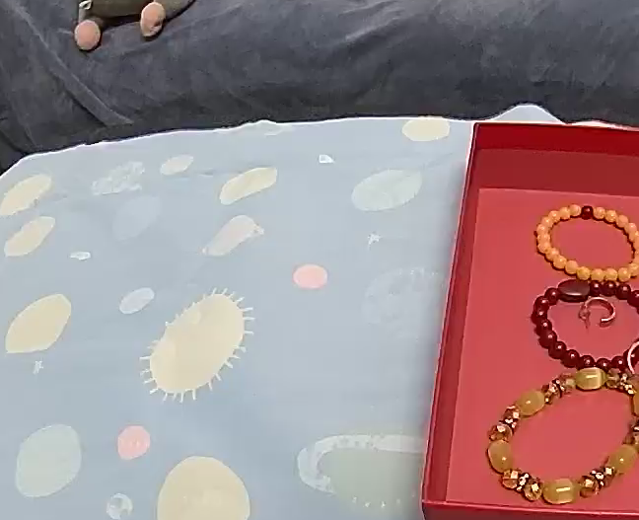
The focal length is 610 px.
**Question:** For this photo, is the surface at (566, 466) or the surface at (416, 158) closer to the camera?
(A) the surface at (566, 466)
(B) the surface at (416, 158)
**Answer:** A

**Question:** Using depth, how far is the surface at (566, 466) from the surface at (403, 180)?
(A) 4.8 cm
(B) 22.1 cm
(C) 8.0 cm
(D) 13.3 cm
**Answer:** B

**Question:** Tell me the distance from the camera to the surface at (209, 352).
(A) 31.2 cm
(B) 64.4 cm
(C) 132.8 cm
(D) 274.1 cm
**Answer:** A

